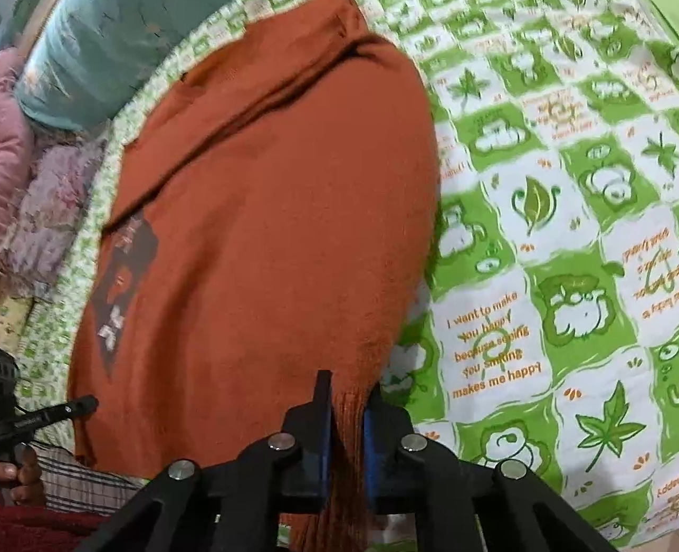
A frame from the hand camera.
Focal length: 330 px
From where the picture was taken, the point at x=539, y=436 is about 9cm away.
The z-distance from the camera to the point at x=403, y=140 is 17cm.
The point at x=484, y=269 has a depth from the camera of 13cm.
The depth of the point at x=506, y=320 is 11cm.
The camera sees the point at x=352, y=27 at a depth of 26cm.
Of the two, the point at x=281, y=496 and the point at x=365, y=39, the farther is the point at x=365, y=39.
